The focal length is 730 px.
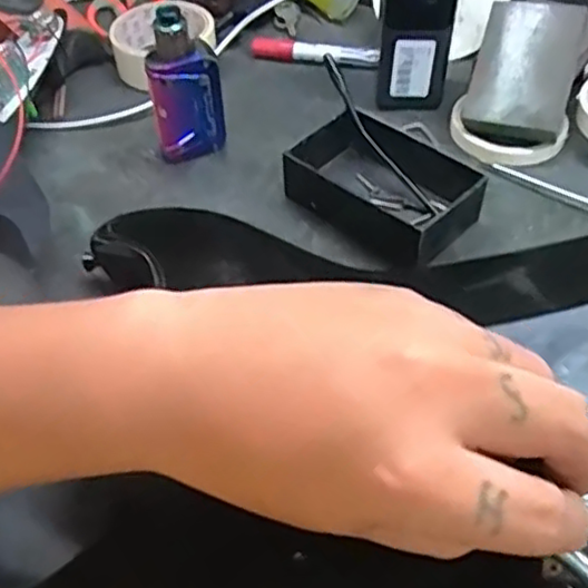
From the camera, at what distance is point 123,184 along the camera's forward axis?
0.551 m

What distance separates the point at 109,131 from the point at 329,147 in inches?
7.56

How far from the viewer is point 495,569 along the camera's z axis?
309 millimetres

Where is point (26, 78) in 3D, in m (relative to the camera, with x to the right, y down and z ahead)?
(-0.211, -0.170, 0.558)

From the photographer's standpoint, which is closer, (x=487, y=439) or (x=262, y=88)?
(x=487, y=439)

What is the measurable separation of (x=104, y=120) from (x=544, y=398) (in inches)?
18.83

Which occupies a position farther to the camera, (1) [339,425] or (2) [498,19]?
(2) [498,19]

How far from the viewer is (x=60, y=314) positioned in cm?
26.8

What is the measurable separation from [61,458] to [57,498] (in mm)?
171

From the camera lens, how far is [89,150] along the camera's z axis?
0.594 metres

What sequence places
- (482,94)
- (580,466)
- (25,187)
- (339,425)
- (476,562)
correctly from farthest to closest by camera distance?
1. (482,94)
2. (25,187)
3. (476,562)
4. (580,466)
5. (339,425)

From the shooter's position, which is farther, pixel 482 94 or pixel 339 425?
pixel 482 94

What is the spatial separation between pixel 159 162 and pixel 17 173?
115mm

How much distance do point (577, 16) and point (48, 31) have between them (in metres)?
0.422

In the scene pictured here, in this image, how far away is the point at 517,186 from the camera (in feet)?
1.761

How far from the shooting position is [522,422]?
0.719 feet

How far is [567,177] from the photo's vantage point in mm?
554

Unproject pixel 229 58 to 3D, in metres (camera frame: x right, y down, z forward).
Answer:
(-0.059, -0.217, 0.656)

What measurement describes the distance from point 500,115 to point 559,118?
0.046 meters

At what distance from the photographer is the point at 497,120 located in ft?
1.808

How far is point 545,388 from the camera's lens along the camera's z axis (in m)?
0.224

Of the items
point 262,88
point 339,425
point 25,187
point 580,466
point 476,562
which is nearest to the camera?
point 339,425

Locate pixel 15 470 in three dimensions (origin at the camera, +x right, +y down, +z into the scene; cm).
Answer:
(-10.1, 6.4, 26.5)
